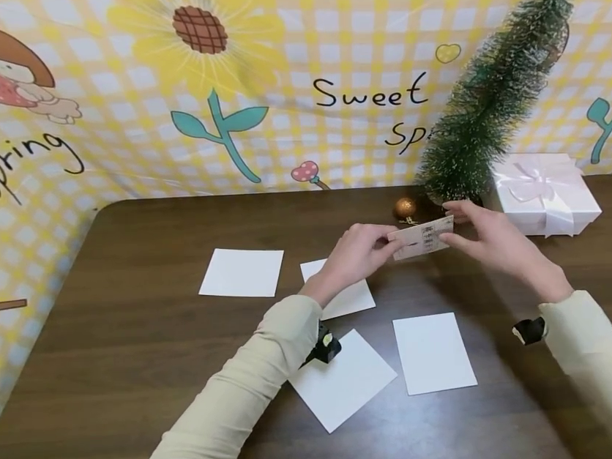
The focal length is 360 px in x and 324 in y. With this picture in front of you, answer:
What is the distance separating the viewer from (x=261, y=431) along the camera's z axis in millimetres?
424

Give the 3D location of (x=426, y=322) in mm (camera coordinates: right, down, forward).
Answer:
(168, 145, 478)

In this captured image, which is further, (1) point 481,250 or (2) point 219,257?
(2) point 219,257

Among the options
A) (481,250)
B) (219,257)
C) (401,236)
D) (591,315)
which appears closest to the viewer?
(591,315)

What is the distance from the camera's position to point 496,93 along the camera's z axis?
1.319 ft

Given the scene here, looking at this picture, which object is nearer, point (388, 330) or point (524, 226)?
point (388, 330)

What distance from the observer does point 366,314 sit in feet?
1.634

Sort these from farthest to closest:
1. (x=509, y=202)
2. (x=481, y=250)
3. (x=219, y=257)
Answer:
1. (x=219, y=257)
2. (x=509, y=202)
3. (x=481, y=250)

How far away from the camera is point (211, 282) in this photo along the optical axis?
56.2 cm

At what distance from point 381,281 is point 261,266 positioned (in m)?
0.186

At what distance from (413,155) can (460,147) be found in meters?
0.162

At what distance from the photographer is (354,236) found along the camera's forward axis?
1.422ft

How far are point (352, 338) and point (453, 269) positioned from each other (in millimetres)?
202

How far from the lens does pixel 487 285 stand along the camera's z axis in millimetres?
502

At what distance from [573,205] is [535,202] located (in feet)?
0.190

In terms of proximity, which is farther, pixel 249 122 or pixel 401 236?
pixel 249 122

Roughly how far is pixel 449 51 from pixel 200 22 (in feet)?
0.958

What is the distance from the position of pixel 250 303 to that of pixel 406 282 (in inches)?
9.14

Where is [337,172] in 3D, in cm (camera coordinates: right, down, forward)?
(5.8, -11.2, 64.3)

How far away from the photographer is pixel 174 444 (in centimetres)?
31.0

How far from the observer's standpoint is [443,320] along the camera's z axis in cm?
47.5

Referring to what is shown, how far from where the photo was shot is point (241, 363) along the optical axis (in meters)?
0.349

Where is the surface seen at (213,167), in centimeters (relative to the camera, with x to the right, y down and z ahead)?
(-14.5, -11.0, 62.4)
